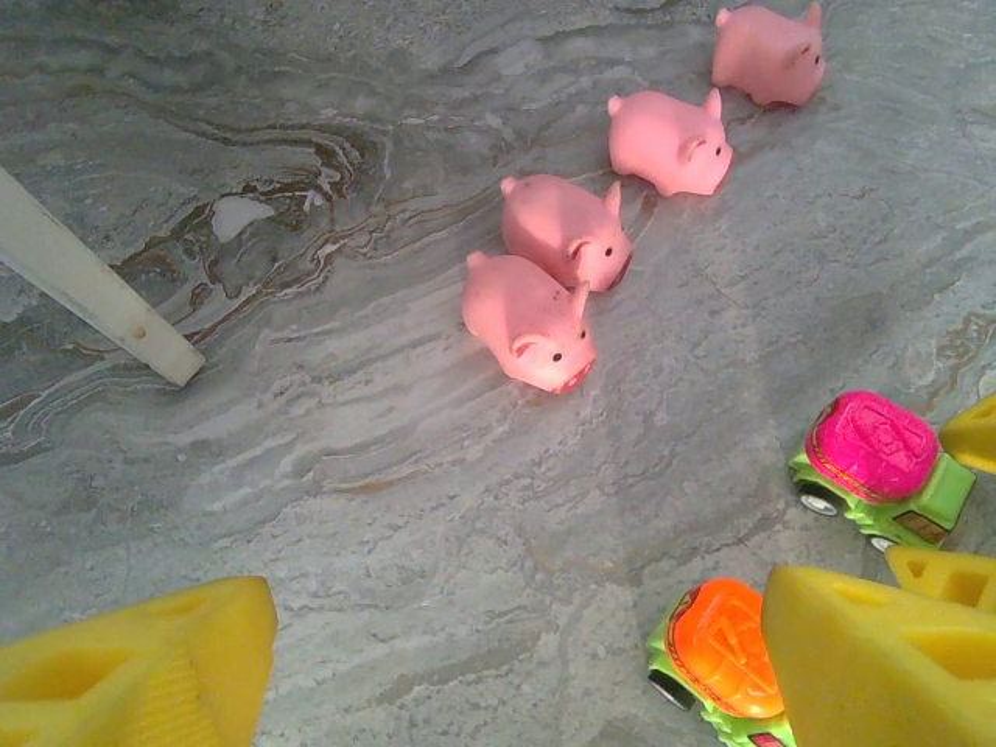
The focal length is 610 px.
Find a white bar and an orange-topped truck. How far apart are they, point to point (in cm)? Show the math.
White bar: at (94, 287), depth ≈ 14.3 cm
Orange-topped truck: at (719, 651), depth ≈ 13.9 cm
Difference in the image plane ≈ 16.9 cm
Depth difference = 14.3 − 13.9 = 0.4 cm
Straight-line distance = √(difference in the image plane² + depth difference²) = √(16.9² + 0.4²) = 16.9 cm
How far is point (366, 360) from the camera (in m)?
0.201
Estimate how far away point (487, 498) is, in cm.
18.6
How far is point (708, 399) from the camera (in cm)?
20.2
